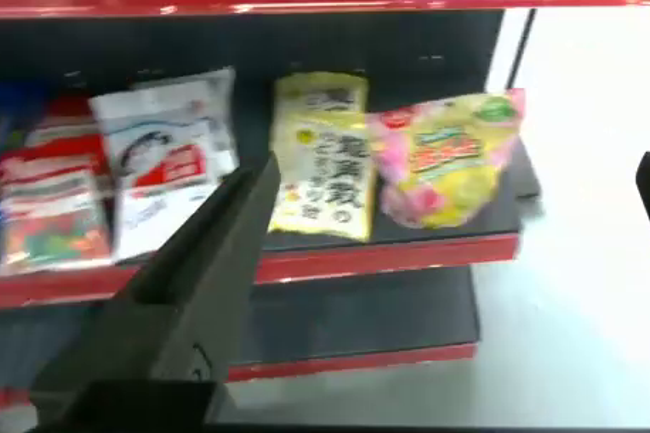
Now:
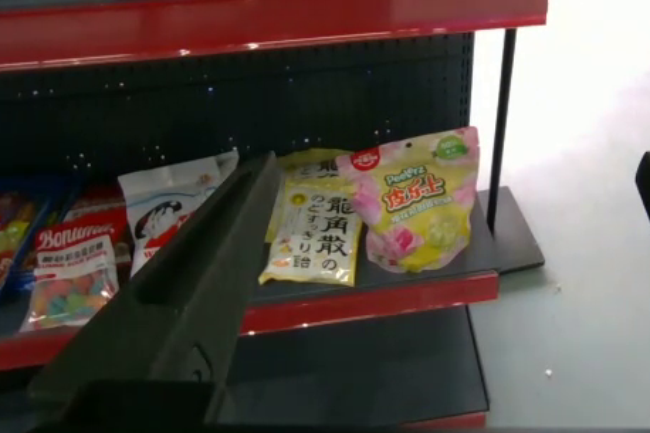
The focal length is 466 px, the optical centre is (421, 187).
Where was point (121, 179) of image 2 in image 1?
[95, 101]
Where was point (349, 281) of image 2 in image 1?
[363, 236]
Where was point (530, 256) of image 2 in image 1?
[527, 187]
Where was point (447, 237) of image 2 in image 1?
[474, 198]
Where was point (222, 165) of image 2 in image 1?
[214, 86]
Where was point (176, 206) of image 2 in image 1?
[164, 139]
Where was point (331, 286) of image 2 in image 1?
[342, 239]
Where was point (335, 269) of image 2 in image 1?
[347, 221]
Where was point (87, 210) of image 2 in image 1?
[57, 133]
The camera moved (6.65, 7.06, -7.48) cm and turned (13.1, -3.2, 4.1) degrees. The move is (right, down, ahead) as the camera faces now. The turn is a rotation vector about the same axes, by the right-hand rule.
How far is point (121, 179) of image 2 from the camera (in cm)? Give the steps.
In image 1: (95, 101)
Lens distortion: small
Corrected for the turn = (95, 101) rotated by (-13.1, 3.2, -4.1) degrees = (134, 231)
Parallax in y = 231 - 179 = 52 px
Pixels from centre = 231 - 187 = 44 px
Depth = (focal length * move down - pixels from centre * move ahead) / parallax = (466 * 7.06 - 44 * (-7.48)) / 52 = (3289.96 - (-329.12)) / 52 = 3619.08 / 52 = 69.6 cm
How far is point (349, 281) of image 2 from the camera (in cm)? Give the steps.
In image 1: (363, 236)
Lens distortion: small
Corrected for the turn = (363, 236) rotated by (-13.1, 3.2, -4.1) degrees = (395, 351)
Parallax in y = 351 - 281 = 70 px
Pixels from centre = 351 - 187 = 164 px
Depth = (focal length * move down - pixels from centre * move ahead) / parallax = (466 * 7.06 - 164 * (-7.48)) / 70 = (3289.96 - (-1226.72)) / 70 = 4516.68 / 70 = 64.5 cm
